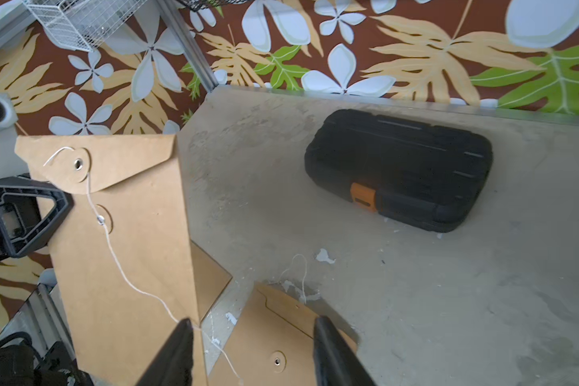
The black tool case has a width of 14.7cm.
Measured from the camera, the black tool case is 38.9cm away.
